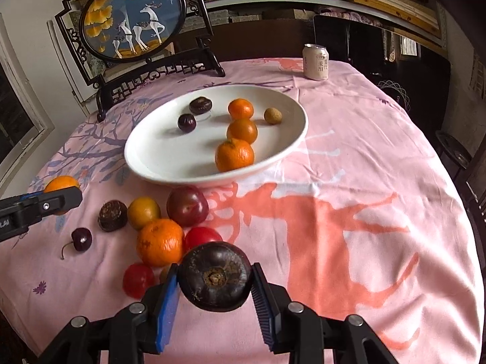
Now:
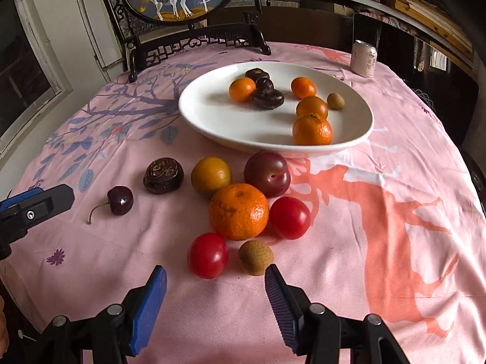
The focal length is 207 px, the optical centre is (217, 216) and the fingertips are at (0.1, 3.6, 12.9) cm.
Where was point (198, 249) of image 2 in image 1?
[127, 276]
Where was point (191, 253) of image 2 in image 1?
[124, 280]
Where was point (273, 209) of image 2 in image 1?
[186, 238]
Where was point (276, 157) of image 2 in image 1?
[191, 190]
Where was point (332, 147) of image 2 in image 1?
[253, 168]
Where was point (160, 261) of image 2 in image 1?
[109, 287]
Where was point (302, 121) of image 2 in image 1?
[219, 149]
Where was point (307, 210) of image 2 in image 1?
[217, 235]
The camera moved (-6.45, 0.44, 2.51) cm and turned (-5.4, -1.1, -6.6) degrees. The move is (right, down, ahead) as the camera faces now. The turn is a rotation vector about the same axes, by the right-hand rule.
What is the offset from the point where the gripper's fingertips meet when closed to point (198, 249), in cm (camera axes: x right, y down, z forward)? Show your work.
In image 1: (127, 276)
Lens distortion: too large to triangulate
Depth by eye ≈ 13.8 cm
Right of the camera = (x − centre x) × depth / focal length = (198 − 217) × 13.8 / 207 = -1.3 cm
Down from the camera = (y − centre y) × depth / focal length = (249 − 216) × 13.8 / 207 = 2.2 cm
From the fingertips = (right, down, depth) − fingertips = (-1.3, 2.2, 13.8) − (0.1, 3.6, 12.9) = (-1.4, -1.4, 0.9) cm
Between the fingers? maybe
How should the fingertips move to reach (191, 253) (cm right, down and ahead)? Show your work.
In image 1: (124, 280)
Lens distortion: too large to triangulate
Depth by eye ≈ 13.9 cm
Right of the camera = (x − centre x) × depth / focal length = (191 − 217) × 13.9 / 207 = -1.7 cm
Down from the camera = (y − centre y) × depth / focal length = (253 − 216) × 13.9 / 207 = 2.5 cm
From the fingertips = (right, down, depth) − fingertips = (-1.7, 2.5, 13.9) − (0.1, 3.6, 12.9) = (-1.8, -1.1, 1.0) cm
Between the fingers? maybe
